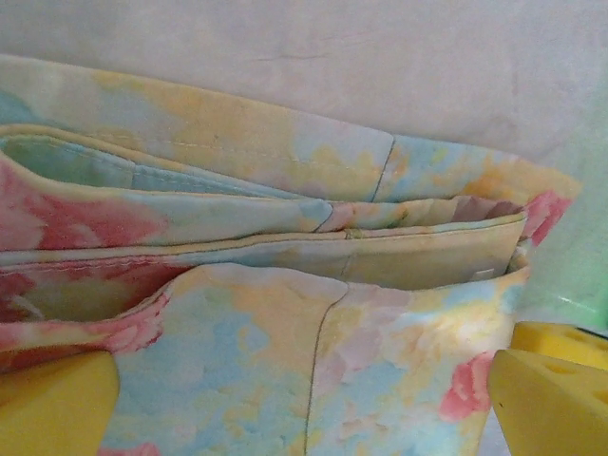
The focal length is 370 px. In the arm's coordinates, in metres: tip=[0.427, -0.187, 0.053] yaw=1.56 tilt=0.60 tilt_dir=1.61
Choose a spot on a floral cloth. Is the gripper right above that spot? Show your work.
Floral cloth: at (298, 280)
Going straight down, the gripper lands at: (268, 334)
Error right in the picture ≈ 0.010 m
Error up in the picture ≈ 0.015 m
Picture right, in the arm's axes = (cos(yaw), sin(yaw)) = (cos(1.56), sin(1.56)) = (0.011, 1.000)
Picture up, in the arm's axes = (-sin(yaw), cos(yaw)) = (-1.000, 0.011)
Move = error right × picture right + error up × picture up = 0.010 × (0.011, 1.000) + 0.015 × (-1.000, 0.011) = (-0.015, 0.010) m
Goal = tip + move = (0.427, -0.187) + (-0.015, 0.010) = (0.412, -0.177) m
Length of the move = √((-0.015)² + 0.010²) = 0.018 m
Lined up (within 0.02 m)? 0.018 < 0.02, so yes
